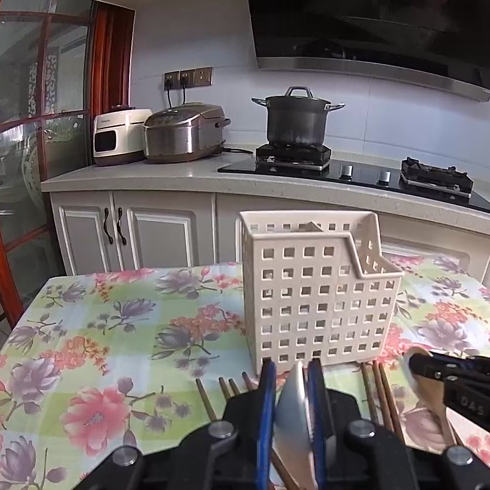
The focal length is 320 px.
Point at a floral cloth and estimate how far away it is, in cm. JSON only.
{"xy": [101, 364], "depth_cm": 30.4}
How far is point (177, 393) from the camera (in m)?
0.286
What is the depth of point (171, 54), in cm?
109.2
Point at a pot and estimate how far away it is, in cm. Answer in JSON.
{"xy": [297, 119], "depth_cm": 84.5}
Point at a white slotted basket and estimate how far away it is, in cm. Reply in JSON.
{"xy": [320, 283], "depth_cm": 27.3}
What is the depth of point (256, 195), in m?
0.750
